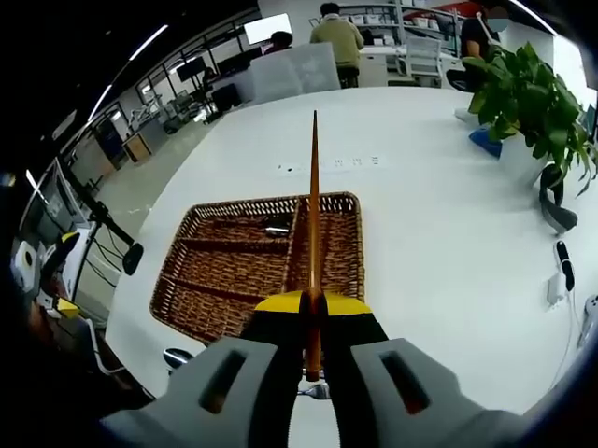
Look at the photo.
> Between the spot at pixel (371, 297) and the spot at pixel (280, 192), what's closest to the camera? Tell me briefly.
The spot at pixel (371, 297), I think.
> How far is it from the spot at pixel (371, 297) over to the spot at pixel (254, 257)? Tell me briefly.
About 20.1 cm apart.
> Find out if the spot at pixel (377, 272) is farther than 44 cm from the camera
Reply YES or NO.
NO.
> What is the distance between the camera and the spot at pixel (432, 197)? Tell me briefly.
34.8 cm.
